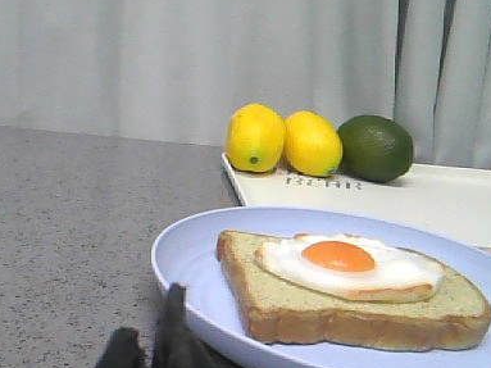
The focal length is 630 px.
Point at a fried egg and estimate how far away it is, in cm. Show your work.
Location: (351, 267)
Opposite edges: (258, 250), (438, 283)
Size in pixels = sqrt((438 - 258)^2 + (283 - 250)^2) = 183 px
Physical size: about 9.7 cm
Depth = focal length * physical size / size in pixels = 630 * 9.7 / 183 = 33.4 cm
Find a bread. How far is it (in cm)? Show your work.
Location: (282, 312)
Opposite edges: (228, 283), (489, 320)
Size in pixels = sqrt((489 - 228)^2 + (320 - 283)^2) = 264 px
Physical size: about 13.6 cm
Depth = focal length * physical size / size in pixels = 630 * 13.6 / 264 = 32.5 cm
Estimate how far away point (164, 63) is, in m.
0.750
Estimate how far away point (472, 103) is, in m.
0.780
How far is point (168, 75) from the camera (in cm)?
75.5
